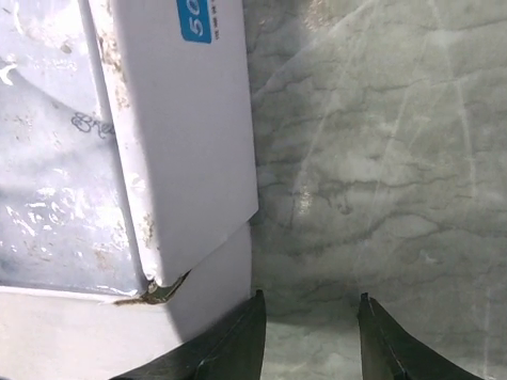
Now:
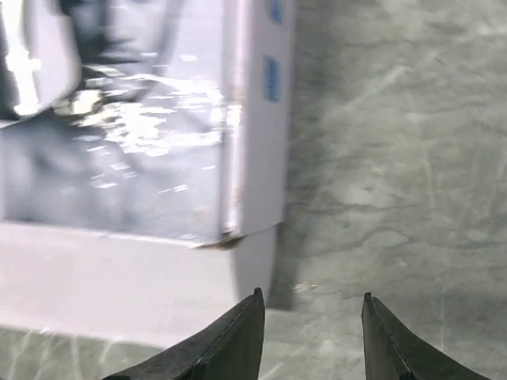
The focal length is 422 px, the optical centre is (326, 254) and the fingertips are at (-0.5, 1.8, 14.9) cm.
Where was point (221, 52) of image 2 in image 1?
out of view
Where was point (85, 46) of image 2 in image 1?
out of view
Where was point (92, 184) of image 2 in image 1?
out of view
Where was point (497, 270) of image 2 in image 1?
out of view
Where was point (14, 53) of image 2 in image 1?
out of view
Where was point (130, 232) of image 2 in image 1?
[19, 283]
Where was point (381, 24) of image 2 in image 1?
out of view
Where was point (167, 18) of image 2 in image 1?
out of view
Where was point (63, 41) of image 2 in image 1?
out of view
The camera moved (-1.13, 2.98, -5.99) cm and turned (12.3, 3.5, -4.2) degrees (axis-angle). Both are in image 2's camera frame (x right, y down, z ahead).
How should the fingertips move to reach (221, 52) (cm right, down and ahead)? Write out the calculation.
Match in image 1: out of view, so can't triangulate
Depth by eye ≈ 13.7 cm
Right of the camera = (x − centre x) × depth ÷ focal length = (221 − 326) × 13.7 ÷ 422 = -3.4 cm
Down from the camera = (y − centre y) × depth ÷ focal length = (52 − 254) × 13.7 ÷ 422 = -6.6 cm
From the fingertips = (right, down, depth) − fingertips = (-3.4, -6.6, 13.7) − (-0.5, 1.8, 14.9) = (-2.9, -8.4, -1.2) cm
Between the fingers? no
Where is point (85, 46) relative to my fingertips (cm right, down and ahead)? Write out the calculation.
Match in image 1: out of view, so can't triangulate
Depth by eye ≈ 14.3 cm
Right of the camera = (x − centre x) × depth ÷ focal length = (85 − 326) × 14.3 ÷ 422 = -8.2 cm
Down from the camera = (y − centre y) × depth ÷ focal length = (46 − 254) × 14.3 ÷ 422 = -7.0 cm
From the fingertips = (right, down, depth) − fingertips = (-8.2, -7.0, 14.3) − (-0.5, 1.8, 14.9) = (-7.7, -8.8, -0.6) cm
Between the fingers? no
